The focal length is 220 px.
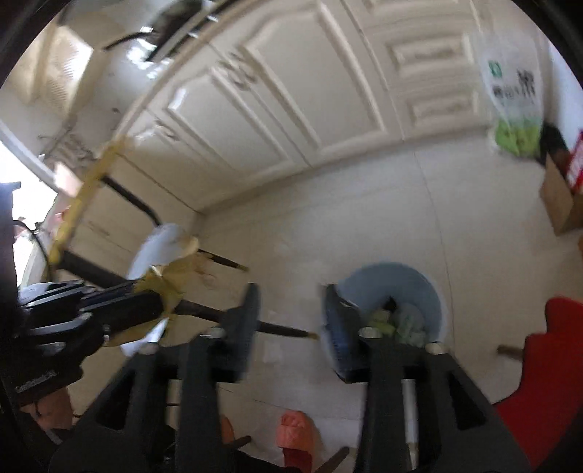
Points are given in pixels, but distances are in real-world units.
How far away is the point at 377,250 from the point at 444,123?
567mm

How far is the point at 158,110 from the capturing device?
714 millimetres

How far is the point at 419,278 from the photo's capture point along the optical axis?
396 mm

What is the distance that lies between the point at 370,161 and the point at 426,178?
0.272 m

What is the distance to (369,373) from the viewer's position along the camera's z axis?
6.2cm

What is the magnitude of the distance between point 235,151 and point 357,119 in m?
0.527

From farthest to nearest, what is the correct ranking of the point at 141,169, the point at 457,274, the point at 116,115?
the point at 116,115 → the point at 141,169 → the point at 457,274

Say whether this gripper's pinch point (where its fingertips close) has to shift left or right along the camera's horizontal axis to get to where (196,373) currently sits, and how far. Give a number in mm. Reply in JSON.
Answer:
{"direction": "left", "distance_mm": 32}

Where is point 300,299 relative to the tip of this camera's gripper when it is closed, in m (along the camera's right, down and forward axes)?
(0.036, 0.196, 0.653)

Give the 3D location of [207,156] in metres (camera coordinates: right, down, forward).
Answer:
(-0.382, -0.363, 0.960)

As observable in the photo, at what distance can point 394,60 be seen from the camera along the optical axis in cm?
48.3

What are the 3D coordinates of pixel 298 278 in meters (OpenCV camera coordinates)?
(0.033, 0.166, 0.827)

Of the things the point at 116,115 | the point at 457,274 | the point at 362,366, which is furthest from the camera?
the point at 116,115

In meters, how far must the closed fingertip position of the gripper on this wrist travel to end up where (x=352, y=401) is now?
0.624

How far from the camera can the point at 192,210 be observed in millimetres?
1349

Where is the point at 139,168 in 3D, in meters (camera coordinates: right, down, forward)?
(-0.856, -0.376, 1.032)

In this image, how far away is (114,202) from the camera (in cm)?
89.7

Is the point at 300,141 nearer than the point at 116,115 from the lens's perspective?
Yes

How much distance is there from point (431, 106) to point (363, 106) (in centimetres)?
26.2

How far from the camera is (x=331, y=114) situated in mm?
720

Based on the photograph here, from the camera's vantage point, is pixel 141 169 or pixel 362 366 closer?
pixel 362 366

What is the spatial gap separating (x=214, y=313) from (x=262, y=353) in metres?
0.414

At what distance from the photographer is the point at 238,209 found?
4.080 feet

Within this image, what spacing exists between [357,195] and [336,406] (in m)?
0.771

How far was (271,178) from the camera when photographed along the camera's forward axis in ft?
3.491

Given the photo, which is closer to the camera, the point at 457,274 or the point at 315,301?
the point at 457,274

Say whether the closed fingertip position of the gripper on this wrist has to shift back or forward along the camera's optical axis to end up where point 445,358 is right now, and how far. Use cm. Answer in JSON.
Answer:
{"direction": "back", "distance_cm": 7.2}
